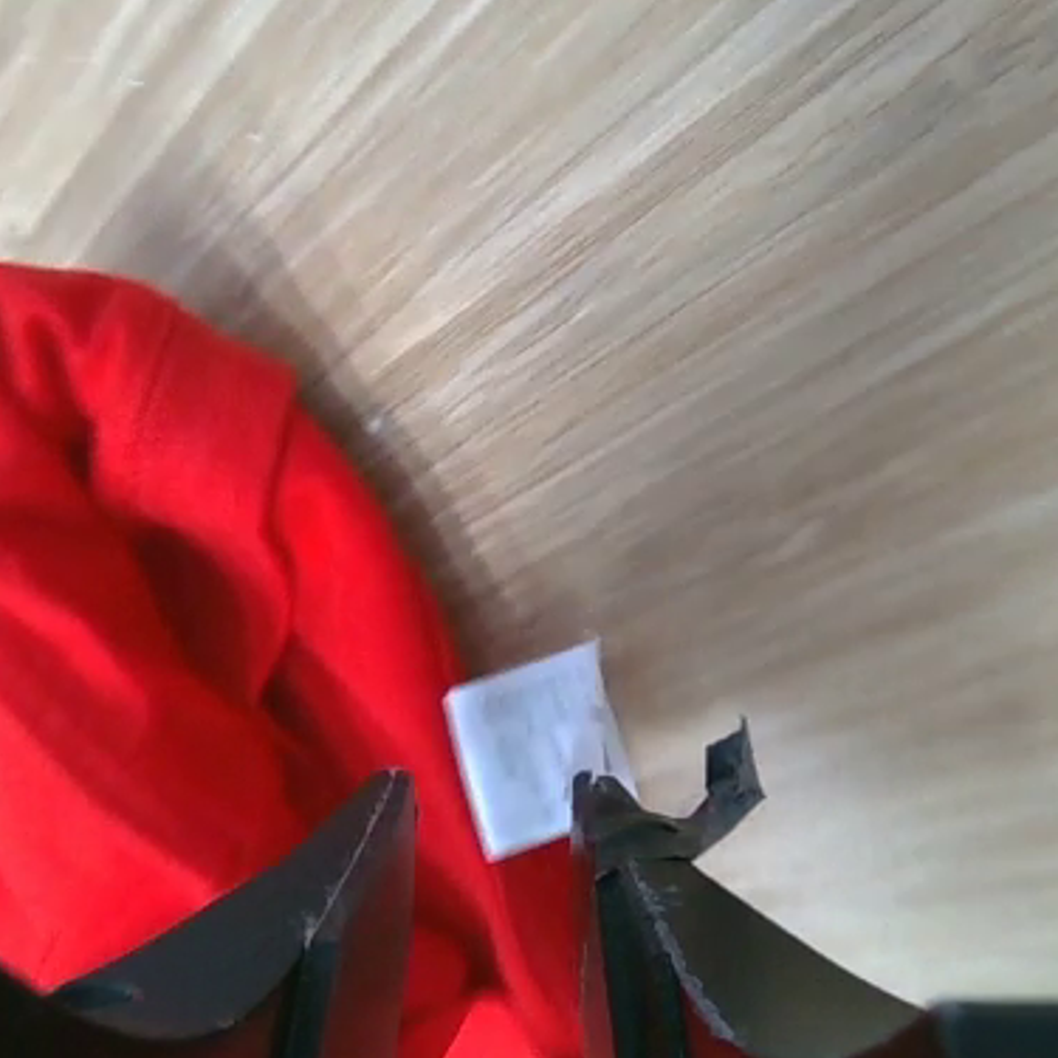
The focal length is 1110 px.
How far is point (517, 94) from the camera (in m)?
0.142
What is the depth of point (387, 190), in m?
0.159
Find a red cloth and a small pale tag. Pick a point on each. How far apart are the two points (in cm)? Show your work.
Red cloth: at (145, 641), depth ~ 17.8 cm
Small pale tag: at (534, 726), depth ~ 16.2 cm
Offset across the image ~ 6.4 cm
Depth offset = 17.8 - 16.2 = 1.6 cm
Straight-line distance = sqrt(offset across the image**2 + depth offset**2) = sqrt(6.4**2 + 1.6**2) = 6.6 cm
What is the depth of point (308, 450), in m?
0.168
